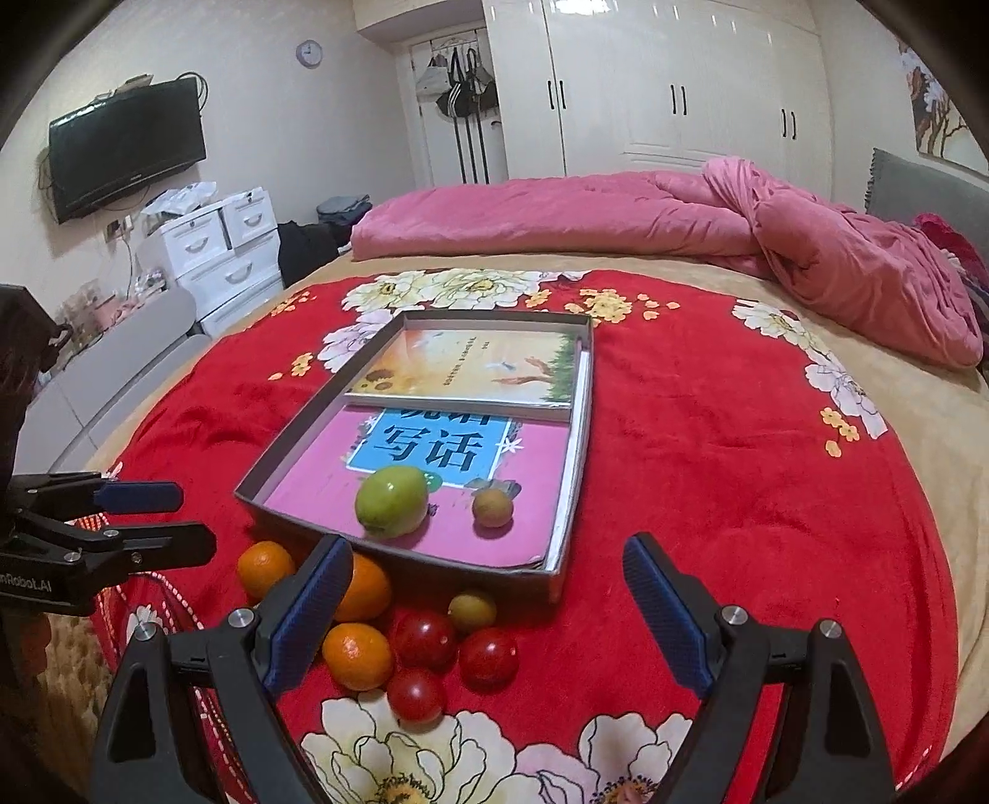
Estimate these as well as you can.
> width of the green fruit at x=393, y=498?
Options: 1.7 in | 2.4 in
1.7 in
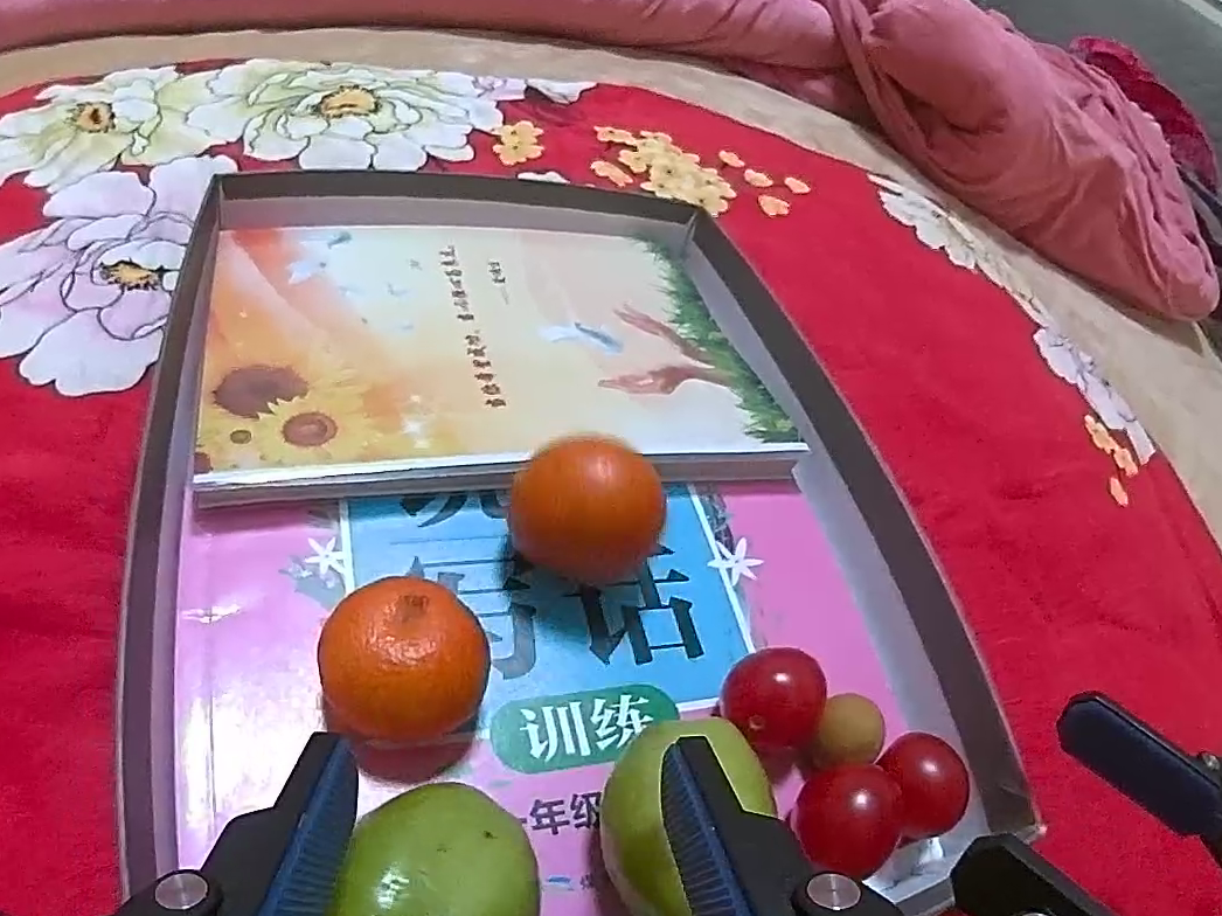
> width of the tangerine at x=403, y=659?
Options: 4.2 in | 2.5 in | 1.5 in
1.5 in
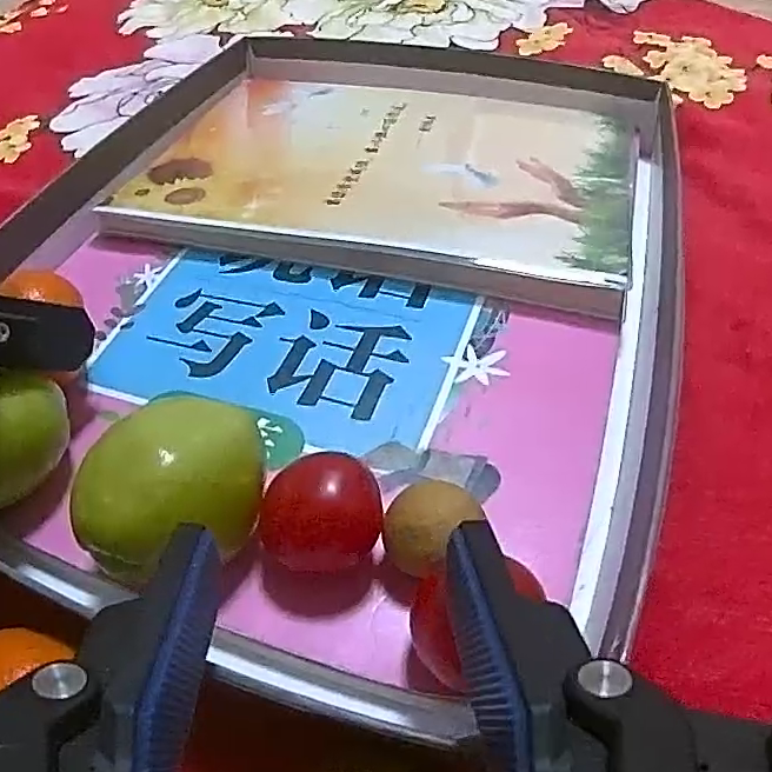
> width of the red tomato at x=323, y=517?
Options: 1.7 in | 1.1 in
1.1 in
